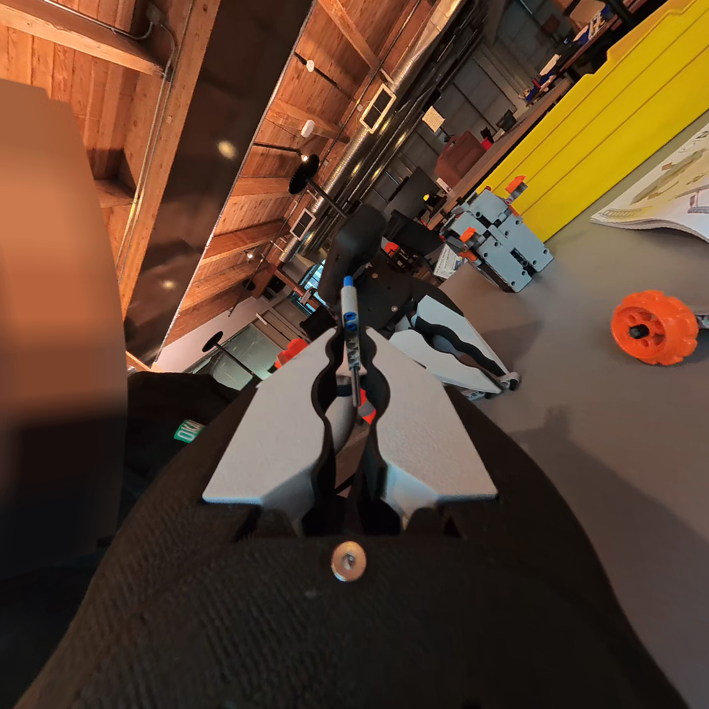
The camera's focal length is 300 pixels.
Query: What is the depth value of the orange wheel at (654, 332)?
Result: about 154mm
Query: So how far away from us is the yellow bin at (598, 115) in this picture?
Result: about 322mm
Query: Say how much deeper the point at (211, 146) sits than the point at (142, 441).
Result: about 2448mm
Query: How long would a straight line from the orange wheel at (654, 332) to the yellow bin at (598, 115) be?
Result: about 318mm
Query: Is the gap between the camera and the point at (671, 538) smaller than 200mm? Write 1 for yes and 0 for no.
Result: 1
